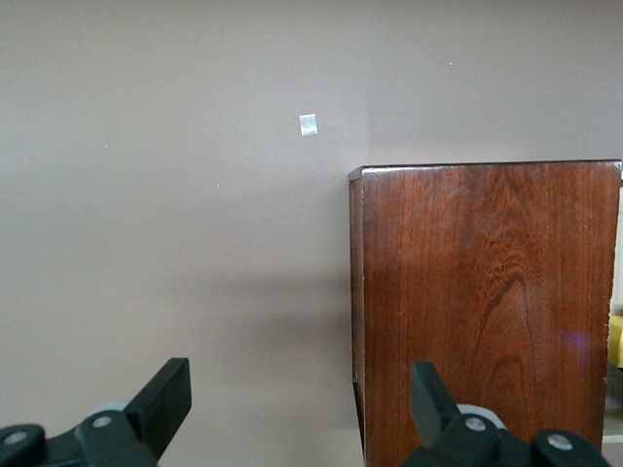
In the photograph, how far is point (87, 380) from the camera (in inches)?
24.62

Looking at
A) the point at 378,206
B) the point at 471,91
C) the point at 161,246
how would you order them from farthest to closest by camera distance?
the point at 161,246
the point at 471,91
the point at 378,206

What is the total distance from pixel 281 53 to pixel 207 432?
0.621 m

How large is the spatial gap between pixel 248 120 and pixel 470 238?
36.1cm

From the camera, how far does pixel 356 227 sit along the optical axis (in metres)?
0.451

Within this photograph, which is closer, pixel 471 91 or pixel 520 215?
pixel 520 215

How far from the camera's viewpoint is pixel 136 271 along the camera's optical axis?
1.963ft

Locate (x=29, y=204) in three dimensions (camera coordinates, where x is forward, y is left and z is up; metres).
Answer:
(0.586, 0.446, 0.052)

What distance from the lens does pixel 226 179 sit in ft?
1.888

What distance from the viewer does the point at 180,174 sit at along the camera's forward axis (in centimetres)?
57.5

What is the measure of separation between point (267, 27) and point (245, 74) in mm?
73

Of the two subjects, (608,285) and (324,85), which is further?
(324,85)

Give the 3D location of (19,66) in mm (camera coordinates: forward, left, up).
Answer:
(557, 438, 254)

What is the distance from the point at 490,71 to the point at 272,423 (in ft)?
2.137

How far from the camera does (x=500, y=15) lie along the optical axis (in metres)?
0.536

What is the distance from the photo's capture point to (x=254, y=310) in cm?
60.4

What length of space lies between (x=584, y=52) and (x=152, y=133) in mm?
646

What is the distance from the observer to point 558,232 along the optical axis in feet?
1.233

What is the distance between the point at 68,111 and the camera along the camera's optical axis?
0.565 m

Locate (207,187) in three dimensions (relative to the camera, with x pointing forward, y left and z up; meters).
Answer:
(0.577, 0.163, 0.077)

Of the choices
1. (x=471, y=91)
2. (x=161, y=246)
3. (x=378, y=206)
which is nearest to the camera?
(x=378, y=206)

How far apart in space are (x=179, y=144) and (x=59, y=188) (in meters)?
0.203

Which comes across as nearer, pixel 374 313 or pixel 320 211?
pixel 374 313
